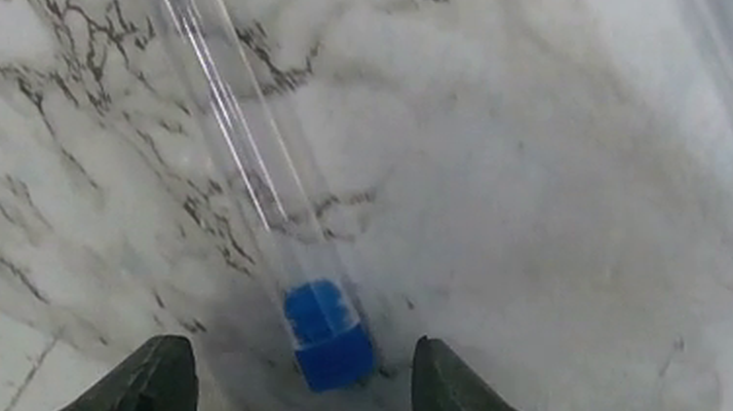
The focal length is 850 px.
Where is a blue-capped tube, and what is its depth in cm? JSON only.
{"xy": [260, 150], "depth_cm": 15.1}
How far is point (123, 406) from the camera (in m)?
0.107
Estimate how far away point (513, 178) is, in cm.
14.3
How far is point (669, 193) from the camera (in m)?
0.138
